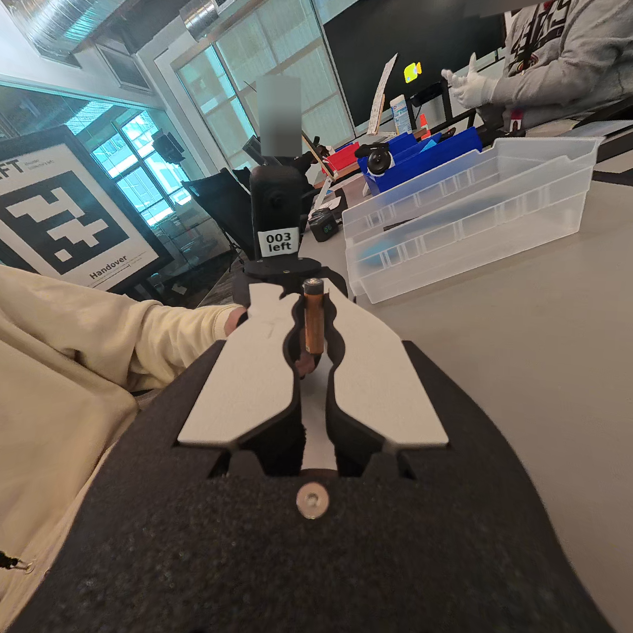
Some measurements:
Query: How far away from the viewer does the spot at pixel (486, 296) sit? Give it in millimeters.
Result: Somewhere near 311 millimeters.
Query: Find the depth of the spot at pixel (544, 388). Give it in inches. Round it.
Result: Around 8 inches.
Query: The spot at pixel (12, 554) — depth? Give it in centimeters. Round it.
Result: About 25 centimeters from the camera.
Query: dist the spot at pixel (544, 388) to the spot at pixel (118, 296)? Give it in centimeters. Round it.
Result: roughly 55 centimeters
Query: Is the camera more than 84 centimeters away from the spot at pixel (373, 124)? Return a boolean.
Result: True
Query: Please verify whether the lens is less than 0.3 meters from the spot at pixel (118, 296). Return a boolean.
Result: False
